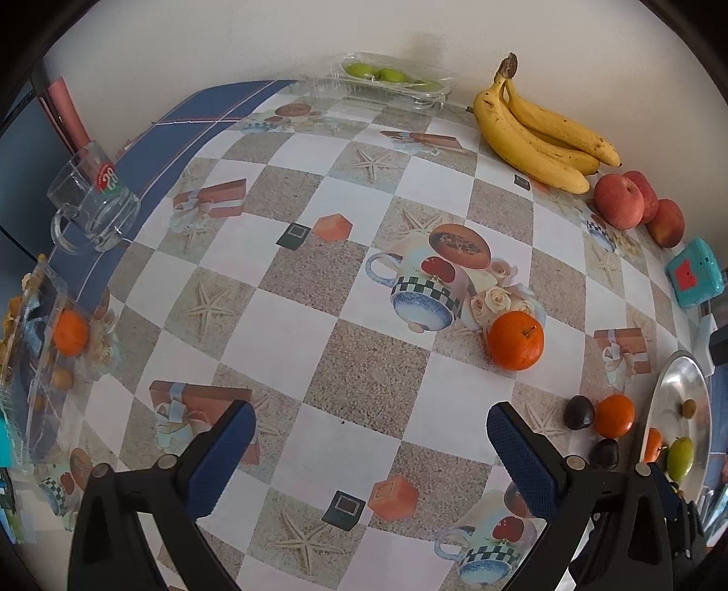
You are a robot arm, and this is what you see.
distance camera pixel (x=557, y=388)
17.4 centimetres
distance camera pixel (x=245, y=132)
26.3 centimetres
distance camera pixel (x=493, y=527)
13.8 centimetres
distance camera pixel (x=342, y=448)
15.9 centimetres
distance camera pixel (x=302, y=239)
21.1 centimetres
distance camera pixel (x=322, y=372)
17.6 centimetres
